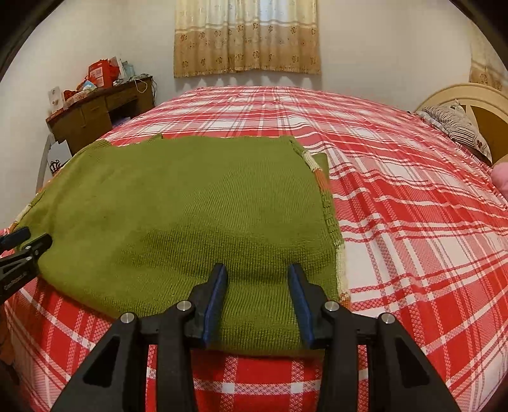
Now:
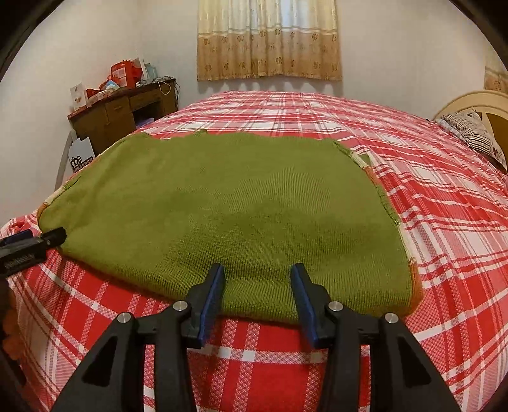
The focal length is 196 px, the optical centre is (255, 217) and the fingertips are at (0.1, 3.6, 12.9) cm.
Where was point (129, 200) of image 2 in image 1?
[90, 216]
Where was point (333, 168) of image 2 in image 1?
[286, 169]
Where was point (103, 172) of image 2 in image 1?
[63, 186]
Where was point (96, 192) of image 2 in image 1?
[57, 209]
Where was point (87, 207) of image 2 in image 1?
[50, 226]
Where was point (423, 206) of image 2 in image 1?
[389, 210]
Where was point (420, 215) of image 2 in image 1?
[381, 224]
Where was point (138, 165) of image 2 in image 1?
[96, 177]
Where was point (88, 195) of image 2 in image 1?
[49, 213]
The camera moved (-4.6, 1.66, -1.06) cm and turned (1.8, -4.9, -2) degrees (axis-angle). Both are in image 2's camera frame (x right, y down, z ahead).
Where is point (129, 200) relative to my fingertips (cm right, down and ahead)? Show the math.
In image 1: (90, 216)
Lens distortion: too large to triangulate
Depth by eye ~ 16.8 cm
Right of the camera ~ -12.9 cm
Down from the camera ~ -1.8 cm
Offset = (right, down, depth) - fingertips = (-12.9, -1.8, 16.8) - (0.1, 3.6, 12.9) = (-13.0, -5.4, 3.9) cm
Between the fingers? no
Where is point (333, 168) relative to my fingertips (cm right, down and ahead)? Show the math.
In image 1: (286, 169)
Lens distortion: too large to triangulate
Depth by eye ~ 19.1 cm
Right of the camera ~ 8.3 cm
Down from the camera ~ -5.3 cm
Offset = (right, down, depth) - fingertips = (8.3, -5.3, 19.1) - (0.1, 3.6, 12.9) = (8.2, -8.9, 6.2) cm
Between the fingers? no
